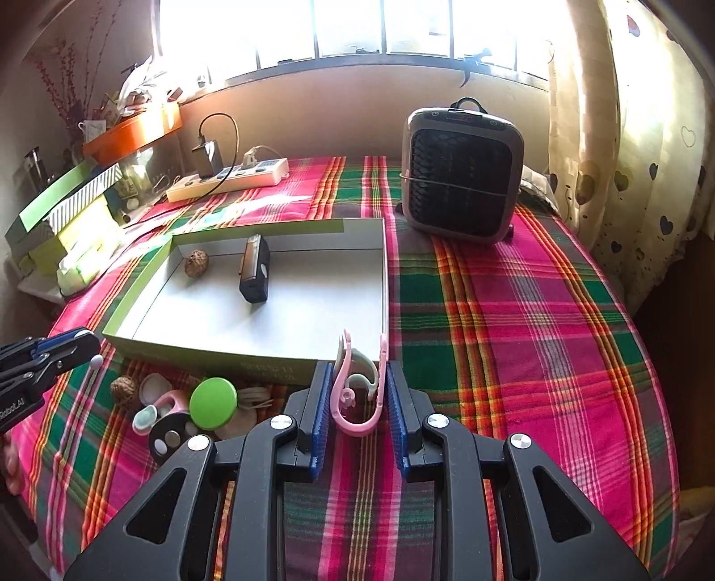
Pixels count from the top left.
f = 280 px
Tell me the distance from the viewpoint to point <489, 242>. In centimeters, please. The camera sees point <489, 242> at a depth of 25.0 cm.
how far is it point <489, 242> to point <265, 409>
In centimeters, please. Taking depth into account, point <489, 242> and point <265, 409> are 24.8 cm apart.
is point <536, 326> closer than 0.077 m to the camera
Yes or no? No
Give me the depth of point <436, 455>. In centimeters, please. The distance between the lens and point <436, 455> is 6.6 cm.
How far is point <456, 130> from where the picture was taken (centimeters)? Point <456, 130> is at a depth of 19.3 cm.
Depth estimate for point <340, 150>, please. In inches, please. From where the picture was taken, point <340, 150> is about 21.2 in away.
